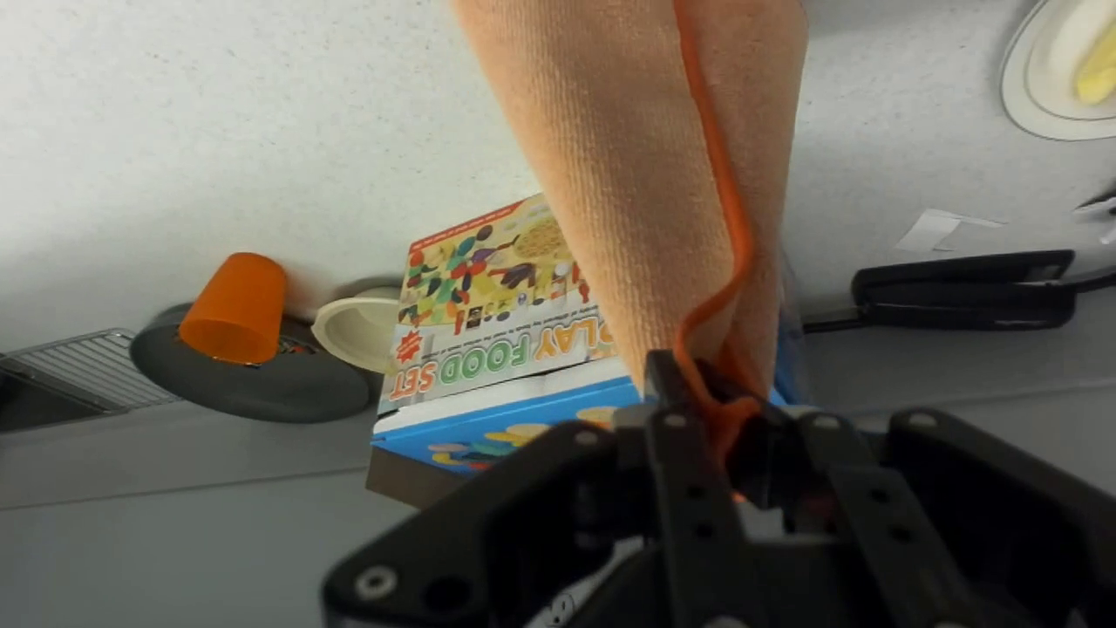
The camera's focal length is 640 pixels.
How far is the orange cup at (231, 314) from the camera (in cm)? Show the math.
True size ≈ 9.8 cm
Endpoints: (224, 360), (242, 252)
Size in the image = √((242 - 224)² + (360 - 252)²) = 109 px
Depth = focal length · true size / size in the image = 640 · 9.8 / 109 = 57.5 cm
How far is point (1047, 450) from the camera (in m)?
0.511
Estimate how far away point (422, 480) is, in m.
0.507
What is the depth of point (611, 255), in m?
0.190
